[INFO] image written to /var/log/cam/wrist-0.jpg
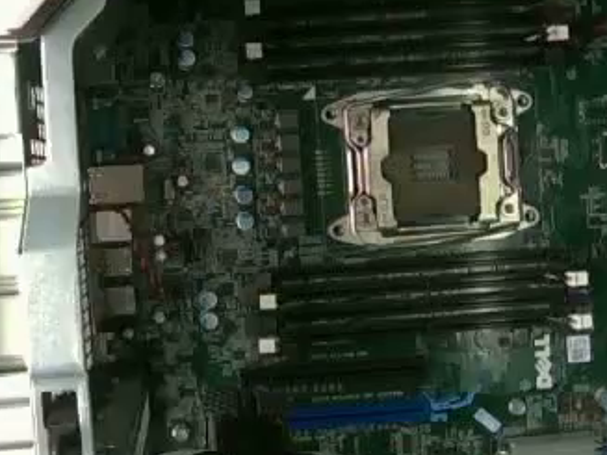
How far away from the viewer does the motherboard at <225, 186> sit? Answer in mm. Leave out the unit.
350
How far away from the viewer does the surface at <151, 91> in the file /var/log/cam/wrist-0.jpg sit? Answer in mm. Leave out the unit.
343
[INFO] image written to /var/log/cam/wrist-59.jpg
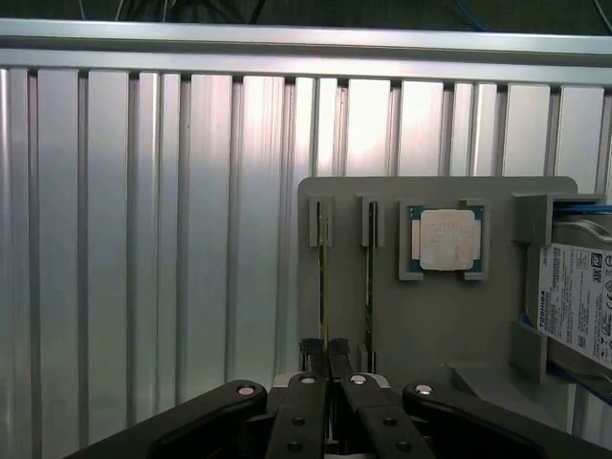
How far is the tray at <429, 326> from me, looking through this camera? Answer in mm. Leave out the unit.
282
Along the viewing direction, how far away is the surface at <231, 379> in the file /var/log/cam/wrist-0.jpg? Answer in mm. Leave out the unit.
356
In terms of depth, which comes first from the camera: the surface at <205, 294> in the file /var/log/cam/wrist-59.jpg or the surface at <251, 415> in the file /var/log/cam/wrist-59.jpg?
surface at <251, 415> in the file /var/log/cam/wrist-59.jpg
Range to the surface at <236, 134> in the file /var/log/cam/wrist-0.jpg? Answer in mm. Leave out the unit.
343
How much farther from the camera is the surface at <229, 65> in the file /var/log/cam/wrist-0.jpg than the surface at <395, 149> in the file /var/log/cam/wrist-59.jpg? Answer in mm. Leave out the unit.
60
